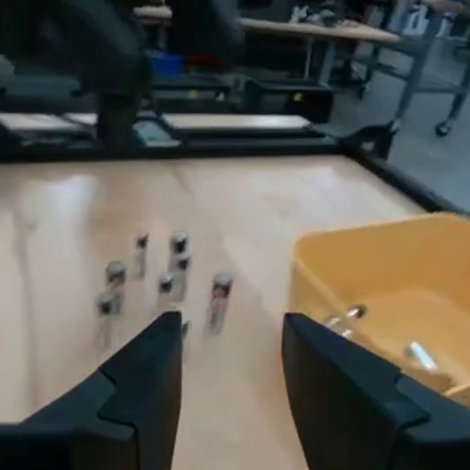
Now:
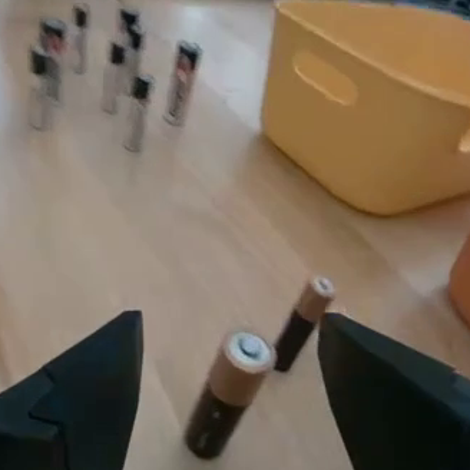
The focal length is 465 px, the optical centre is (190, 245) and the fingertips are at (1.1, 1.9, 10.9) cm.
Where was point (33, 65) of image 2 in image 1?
[101, 309]
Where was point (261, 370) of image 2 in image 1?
out of view
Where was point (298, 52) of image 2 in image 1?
[308, 298]
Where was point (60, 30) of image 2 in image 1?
[121, 271]
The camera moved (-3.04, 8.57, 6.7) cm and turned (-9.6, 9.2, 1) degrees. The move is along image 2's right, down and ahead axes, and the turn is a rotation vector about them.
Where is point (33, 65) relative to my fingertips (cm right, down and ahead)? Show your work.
Match in image 1: (101, 309)
Lens distortion: small
Without the rotation = (101, 309) rotated by (9.6, -9.2, -1) degrees = (22, 234)
Disparity in y = 234 − 65 = 169 px
Pixels from centre = 234 − 245 = -11 px
Depth = (focal length × move down − pixels from centre × move ahead) / disparity = (465 × 8.57 − (-11) × 6.7) / 169 = (3985.05 − (-73.7)) / 169 = 4058.75 / 169 = 24.0 cm
Right of the camera = (x − centre x) × depth / focal length = (33 − 190) × 24.0 / 465 = -8.1 cm
Down from the camera = (y − centre y) × depth / focal length = (65 − 245) × 24.0 / 465 = -9.3 cm
Offset = (right, down, depth) − fingertips = (-8.1, -9.3, 24.0) − (1.1, 1.9, 10.9) = (-9.2, -11.2, 13.1) cm
Between the fingers? no
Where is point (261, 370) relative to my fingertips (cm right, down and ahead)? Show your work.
Match in image 1: out of view, so can't triangulate
Estimated depth ≈ 11.2 cm
Right of the camera = (x − centre x) × depth / focal length = (261 − 190) × 11.2 / 465 = 1.7 cm
Down from the camera = (y − centre y) × depth / focal length = (370 − 245) × 11.2 / 465 = 3.0 cm
Offset = (right, down, depth) − fingertips = (1.7, 3.0, 11.2) − (1.1, 1.9, 10.9) = (0.6, 1.1, 0.3) cm
Between the fingers? maybe
